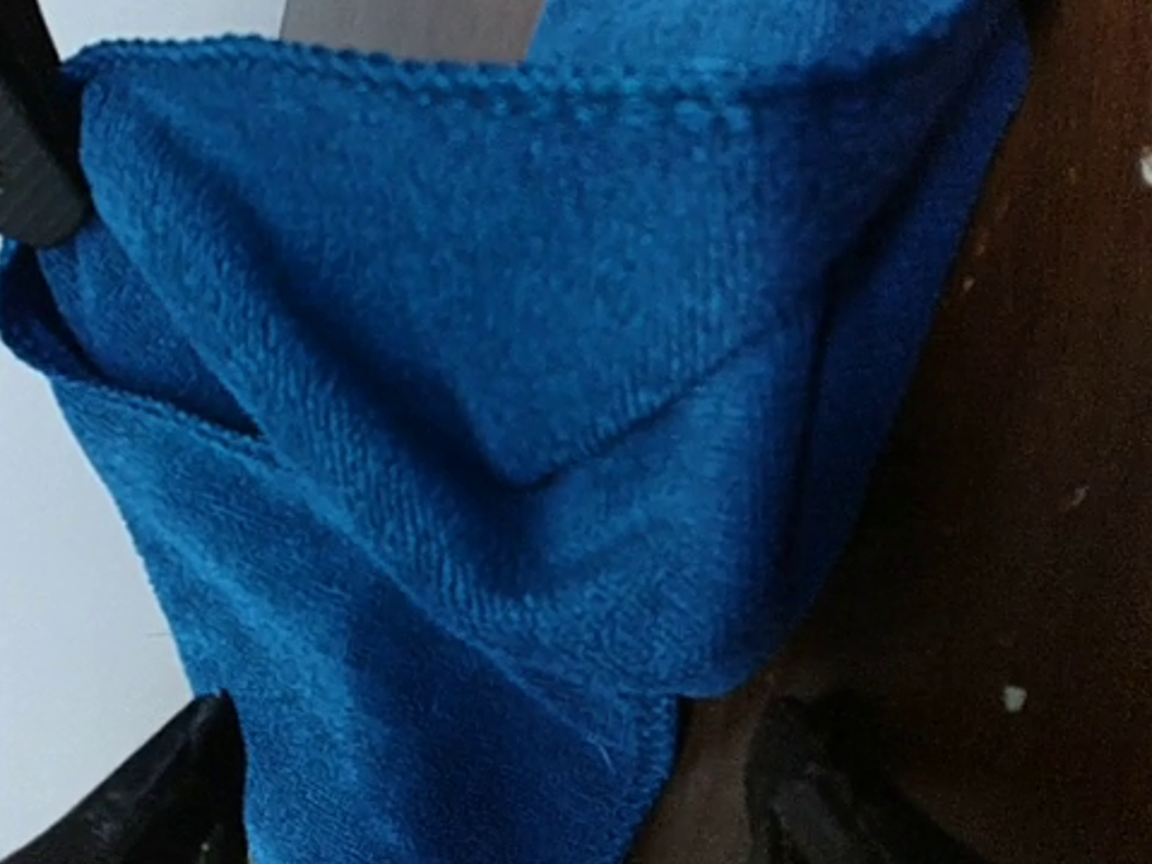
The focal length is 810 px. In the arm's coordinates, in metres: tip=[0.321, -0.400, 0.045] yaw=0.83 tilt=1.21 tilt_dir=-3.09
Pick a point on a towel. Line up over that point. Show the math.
Towel: pixel (482, 386)
Going straight down, the gripper lands at: (637, 728)
Error right in the image ≈ 0.010 m (measured parallel to the ground, though from here the point appears left of the landing spot)
Error up in the image ≈ 0.044 m
Image right, in the arm's axes = (cos(yaw), sin(yaw)) = (cos(0.83), sin(0.83)) = (0.675, 0.738)
Image up, in the arm's axes = (-sin(yaw), cos(yaw)) = (-0.738, 0.675)
Move = error right · image right + error up · image up = 0.010 · (0.675, 0.738) + 0.044 · (-0.738, 0.675) = (-0.026, 0.037) m
New position = tip + move = (0.321, -0.400) + (-0.026, 0.037) = (0.295, -0.363) m
Length of the move = √((-0.026)² + 0.037²) = 0.045 m
Lined up before moving (within 0.02 m)? 0.045 ≥ 0.02, so no
